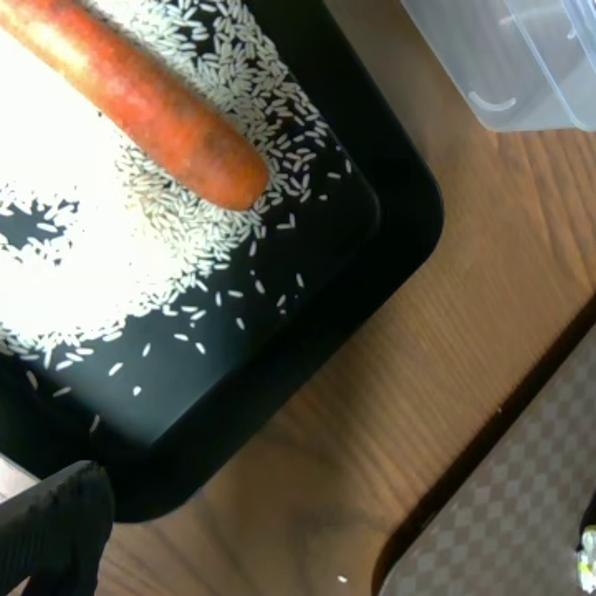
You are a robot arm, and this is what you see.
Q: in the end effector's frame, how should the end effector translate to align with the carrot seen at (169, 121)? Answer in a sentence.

Centering the claw on the carrot seen at (169, 121) means moving it 2.7 inches left and 1.8 inches up.

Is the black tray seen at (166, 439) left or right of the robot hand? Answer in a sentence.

Relative to my fingers, the black tray seen at (166, 439) is on my left.

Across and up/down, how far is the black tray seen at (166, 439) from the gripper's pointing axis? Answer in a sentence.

To center the black tray seen at (166, 439) on the tool axis, the gripper moves 3.4 inches left and 3.3 inches down.

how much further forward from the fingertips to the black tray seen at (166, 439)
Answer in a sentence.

In the pointing direction, the distance still to close between the jaws and the black tray seen at (166, 439) is 4.3 inches.

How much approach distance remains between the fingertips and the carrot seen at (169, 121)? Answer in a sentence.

The forward offset of the carrot seen at (169, 121) from the gripper's fingertips along the tool axis is 4.9 inches.

